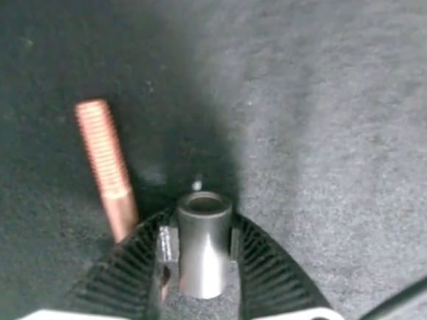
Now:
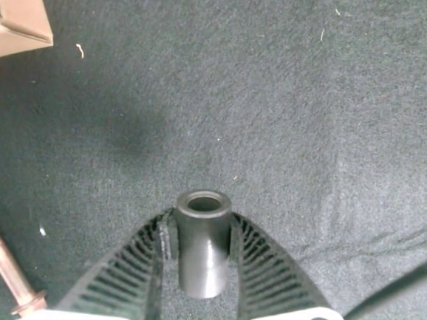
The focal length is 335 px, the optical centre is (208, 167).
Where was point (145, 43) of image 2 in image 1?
out of view
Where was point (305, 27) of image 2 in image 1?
out of view
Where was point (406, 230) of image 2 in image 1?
out of view
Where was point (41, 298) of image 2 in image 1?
hidden
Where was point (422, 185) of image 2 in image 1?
out of view
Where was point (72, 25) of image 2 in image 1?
out of view
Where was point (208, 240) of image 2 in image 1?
moved
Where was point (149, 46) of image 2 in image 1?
out of view
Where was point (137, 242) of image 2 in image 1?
on the gripper
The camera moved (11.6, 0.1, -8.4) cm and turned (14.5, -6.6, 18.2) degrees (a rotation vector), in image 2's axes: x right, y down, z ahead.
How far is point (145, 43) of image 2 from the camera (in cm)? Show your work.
In image 1: out of view, so can't triangulate
Estimated depth: about 18.3 cm
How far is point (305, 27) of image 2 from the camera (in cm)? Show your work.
In image 1: out of view, so can't triangulate
Estimated depth: about 17.5 cm
